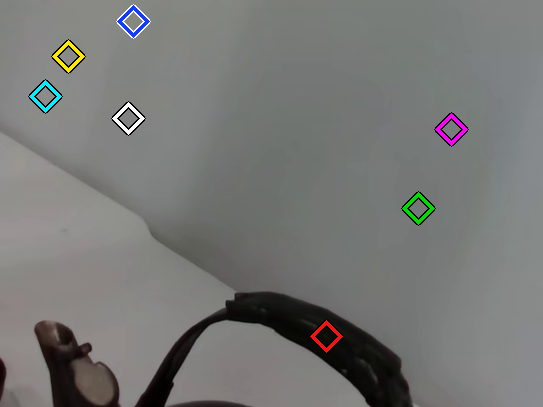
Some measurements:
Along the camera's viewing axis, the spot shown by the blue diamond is 59.9cm out.
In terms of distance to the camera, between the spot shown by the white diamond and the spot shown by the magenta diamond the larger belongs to the spot shown by the white diamond.
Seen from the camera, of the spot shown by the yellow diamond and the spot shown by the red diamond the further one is the spot shown by the yellow diamond.
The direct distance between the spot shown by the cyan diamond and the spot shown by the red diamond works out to 66.2cm.
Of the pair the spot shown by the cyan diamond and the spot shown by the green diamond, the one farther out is the spot shown by the cyan diamond.
